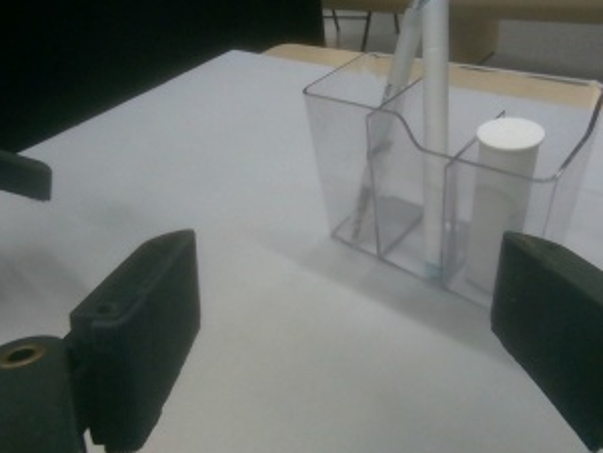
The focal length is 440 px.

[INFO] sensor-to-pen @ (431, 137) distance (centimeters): 22.6
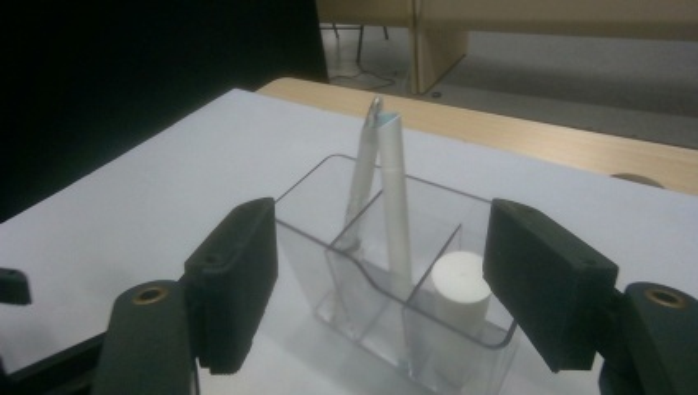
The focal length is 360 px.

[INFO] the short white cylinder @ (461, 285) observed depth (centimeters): 15.2
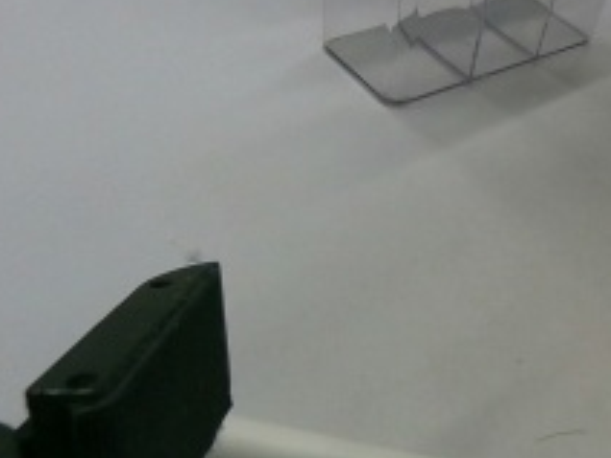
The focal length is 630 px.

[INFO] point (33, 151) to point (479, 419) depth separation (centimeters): 8.1
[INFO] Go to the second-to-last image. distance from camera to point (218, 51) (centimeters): 107.7
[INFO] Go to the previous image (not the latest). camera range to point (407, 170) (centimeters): 36.0
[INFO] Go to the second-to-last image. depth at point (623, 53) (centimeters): 184.5
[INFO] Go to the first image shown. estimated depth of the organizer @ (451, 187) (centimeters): 19.4
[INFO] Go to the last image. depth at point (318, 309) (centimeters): 19.0
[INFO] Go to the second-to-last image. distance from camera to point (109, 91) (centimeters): 88.6
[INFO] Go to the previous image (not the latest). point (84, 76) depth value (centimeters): 83.9
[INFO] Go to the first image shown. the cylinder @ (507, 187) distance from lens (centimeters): 17.4
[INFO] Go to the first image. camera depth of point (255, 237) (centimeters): 30.3
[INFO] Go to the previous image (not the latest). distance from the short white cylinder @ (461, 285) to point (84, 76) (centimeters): 101.4
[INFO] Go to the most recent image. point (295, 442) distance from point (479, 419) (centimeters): 5.1
